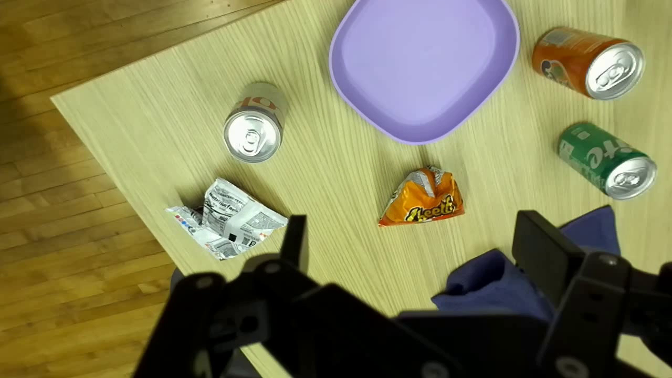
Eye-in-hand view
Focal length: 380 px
The orange snack bag located at column 424, row 196 is roughly 0.083 meters across.
The distance of the orange snack bag located at column 424, row 196 from the silver-white crumpled bag located at column 231, row 220 is about 0.248 meters.
The picture puts the silver-white crumpled bag located at column 231, row 220 at a depth of 0.500 meters.
